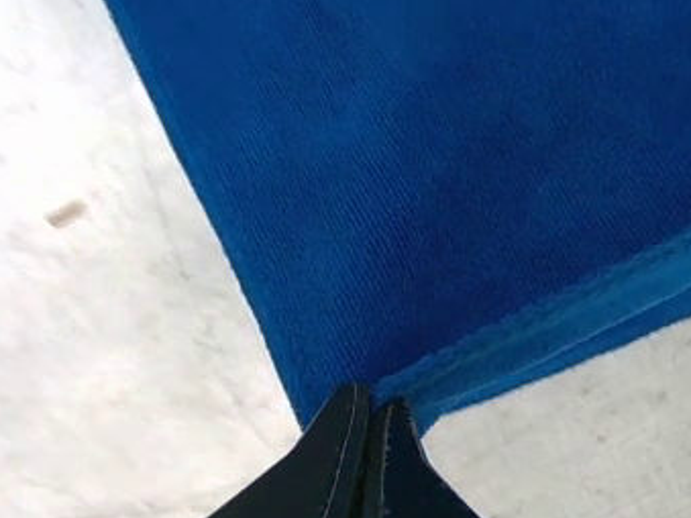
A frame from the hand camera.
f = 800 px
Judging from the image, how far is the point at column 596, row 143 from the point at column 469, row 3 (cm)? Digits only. 4.5
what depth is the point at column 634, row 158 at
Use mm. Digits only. 169
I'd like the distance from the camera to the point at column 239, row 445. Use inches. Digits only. 10.4
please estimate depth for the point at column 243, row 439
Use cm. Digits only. 26.3
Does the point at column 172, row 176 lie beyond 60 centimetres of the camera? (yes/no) No.
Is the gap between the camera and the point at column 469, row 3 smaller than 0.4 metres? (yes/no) Yes.
